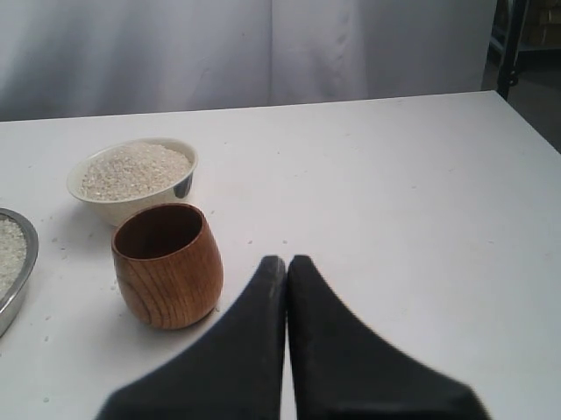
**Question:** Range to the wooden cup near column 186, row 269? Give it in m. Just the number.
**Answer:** 0.294

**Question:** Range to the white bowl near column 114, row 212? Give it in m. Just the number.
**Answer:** 0.398

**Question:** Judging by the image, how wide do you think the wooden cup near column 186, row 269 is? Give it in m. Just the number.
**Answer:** 0.072

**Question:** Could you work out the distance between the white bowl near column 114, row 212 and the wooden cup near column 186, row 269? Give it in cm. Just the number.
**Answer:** 14.0

